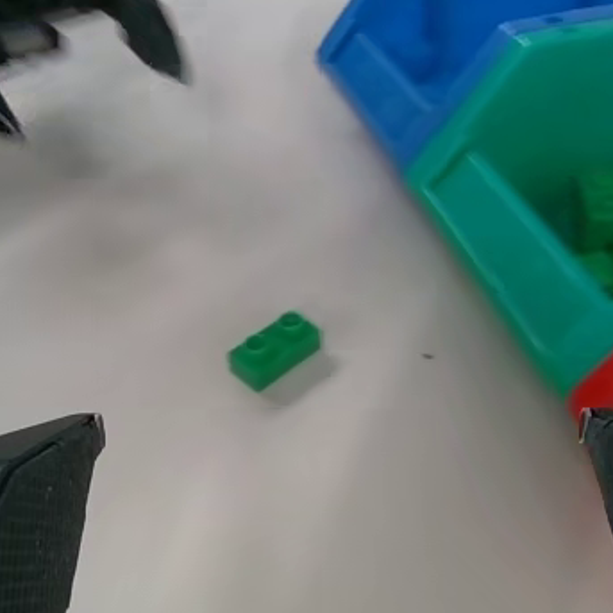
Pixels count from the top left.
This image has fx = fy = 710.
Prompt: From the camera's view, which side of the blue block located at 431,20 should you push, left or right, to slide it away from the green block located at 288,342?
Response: left

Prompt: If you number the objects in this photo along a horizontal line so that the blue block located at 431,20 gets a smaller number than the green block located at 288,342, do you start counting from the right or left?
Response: right

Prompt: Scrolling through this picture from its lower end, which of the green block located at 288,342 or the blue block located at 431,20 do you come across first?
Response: the green block

